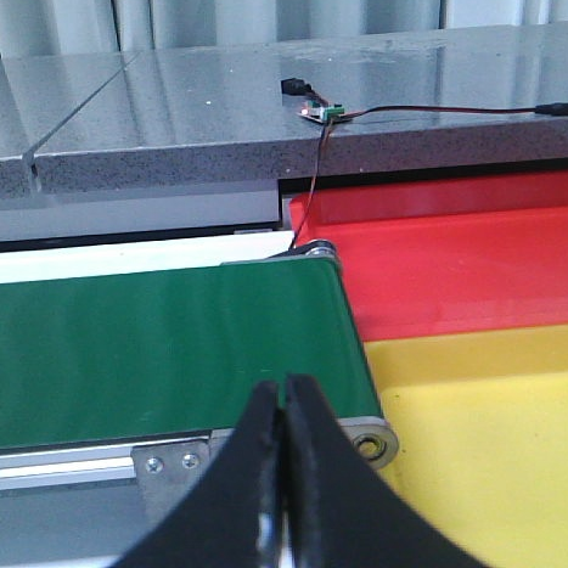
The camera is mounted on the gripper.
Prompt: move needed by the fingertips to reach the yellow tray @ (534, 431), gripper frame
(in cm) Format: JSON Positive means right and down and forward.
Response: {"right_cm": 13.9, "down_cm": 13.7, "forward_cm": 18.7}

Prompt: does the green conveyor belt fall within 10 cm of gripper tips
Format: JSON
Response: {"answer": false}

